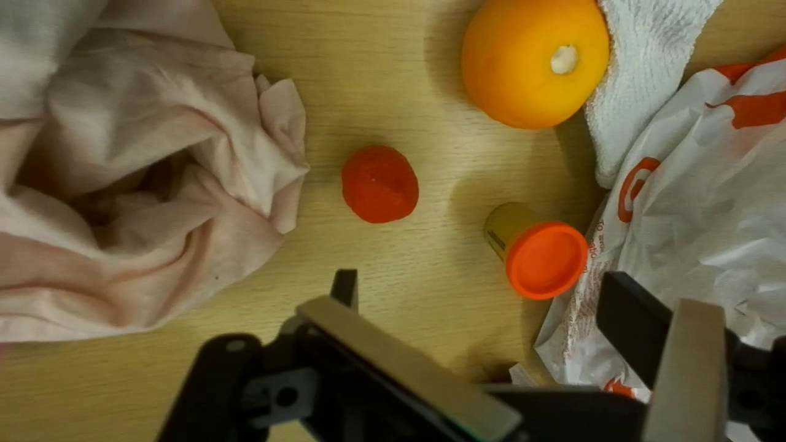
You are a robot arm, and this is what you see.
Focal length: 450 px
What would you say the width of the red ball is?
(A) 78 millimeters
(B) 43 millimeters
B
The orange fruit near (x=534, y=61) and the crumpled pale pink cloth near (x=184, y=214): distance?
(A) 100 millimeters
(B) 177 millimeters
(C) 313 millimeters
B
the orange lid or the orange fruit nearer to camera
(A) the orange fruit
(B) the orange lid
A
